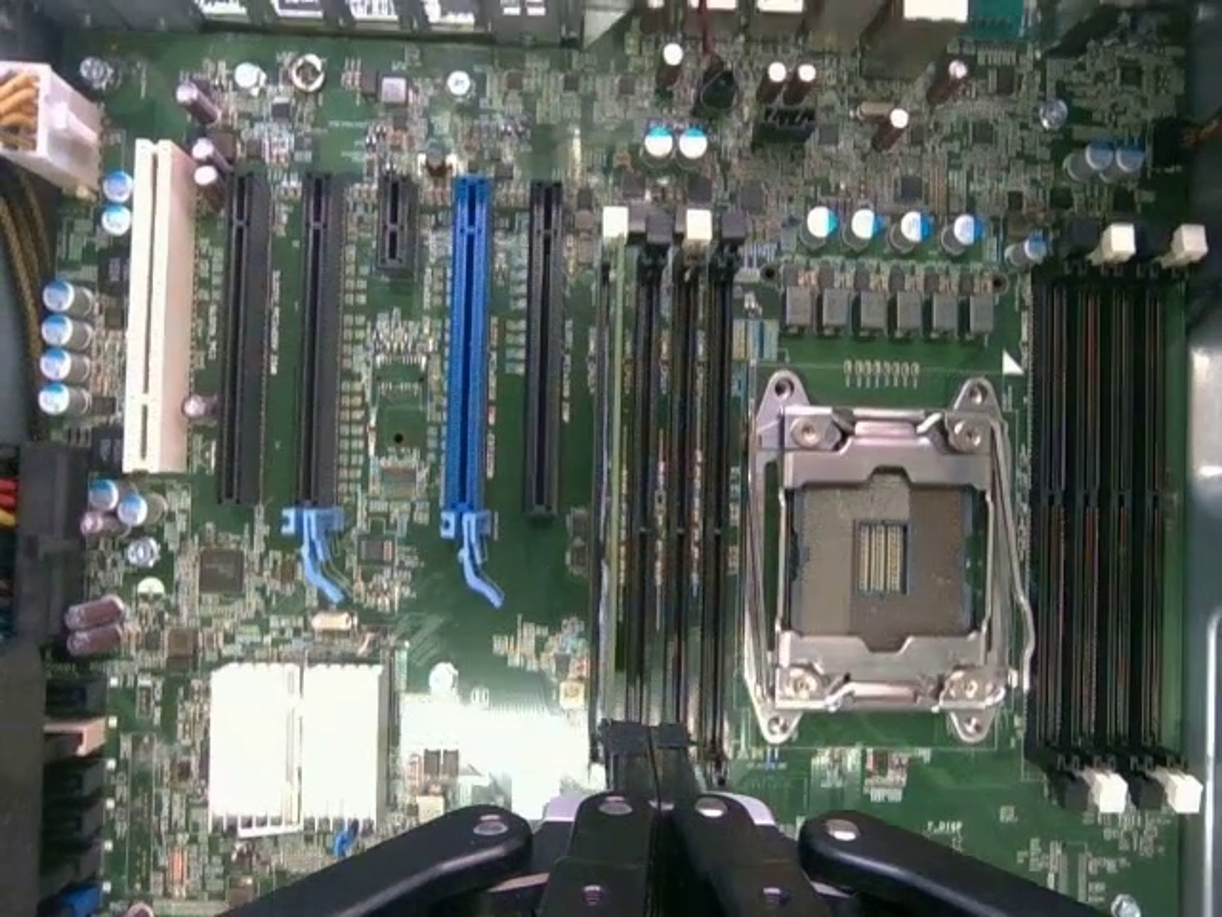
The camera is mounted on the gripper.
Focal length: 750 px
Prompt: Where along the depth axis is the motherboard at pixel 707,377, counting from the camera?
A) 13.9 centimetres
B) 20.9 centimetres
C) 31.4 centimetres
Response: B) 20.9 centimetres

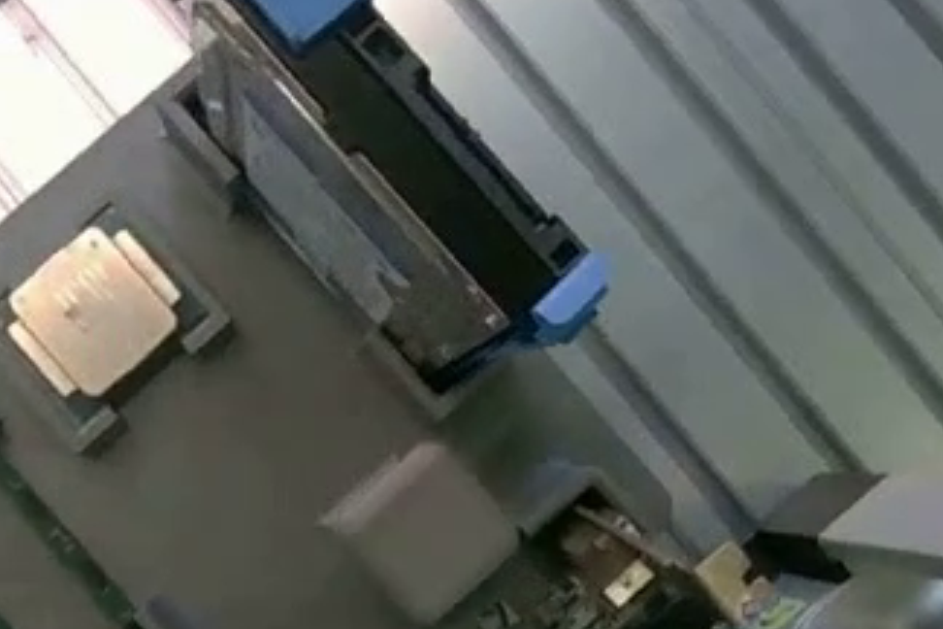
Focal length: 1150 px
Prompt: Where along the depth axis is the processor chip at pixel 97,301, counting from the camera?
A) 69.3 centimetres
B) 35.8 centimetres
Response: B) 35.8 centimetres

